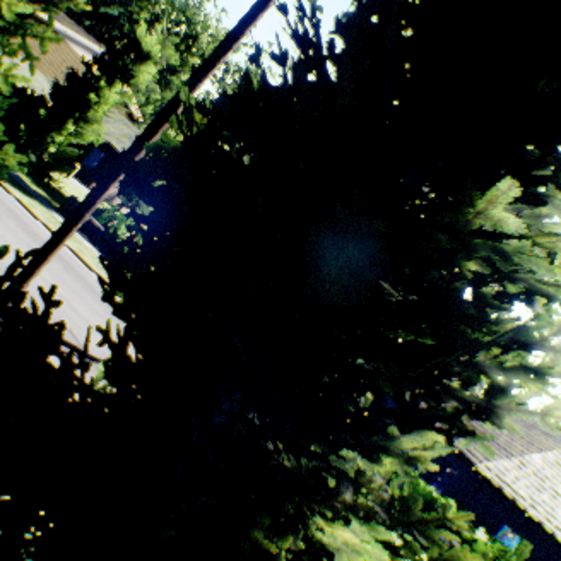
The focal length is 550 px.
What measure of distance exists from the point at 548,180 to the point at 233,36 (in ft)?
17.2

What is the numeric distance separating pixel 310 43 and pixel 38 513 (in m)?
4.08

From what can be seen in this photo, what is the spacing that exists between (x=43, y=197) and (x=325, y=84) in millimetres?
21441

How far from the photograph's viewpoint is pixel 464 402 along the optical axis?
3.97m

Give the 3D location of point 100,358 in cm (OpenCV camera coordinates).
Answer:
(-421, 174, 1268)

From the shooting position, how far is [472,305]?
3.54m

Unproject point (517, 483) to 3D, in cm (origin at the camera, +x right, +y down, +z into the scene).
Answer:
(982, 830, 2425)

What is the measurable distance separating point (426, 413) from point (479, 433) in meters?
0.41

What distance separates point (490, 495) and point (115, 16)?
5505 cm

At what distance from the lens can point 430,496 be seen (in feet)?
71.3

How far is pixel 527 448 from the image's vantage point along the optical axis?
88.2 ft

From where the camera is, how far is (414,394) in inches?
176

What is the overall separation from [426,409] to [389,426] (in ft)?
1.21

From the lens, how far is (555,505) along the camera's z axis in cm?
2448

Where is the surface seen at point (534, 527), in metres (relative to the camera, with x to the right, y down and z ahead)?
(10.19, 9.83, 23.67)

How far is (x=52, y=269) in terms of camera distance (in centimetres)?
1557

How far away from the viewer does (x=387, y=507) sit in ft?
12.8

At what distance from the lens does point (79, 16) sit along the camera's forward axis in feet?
184
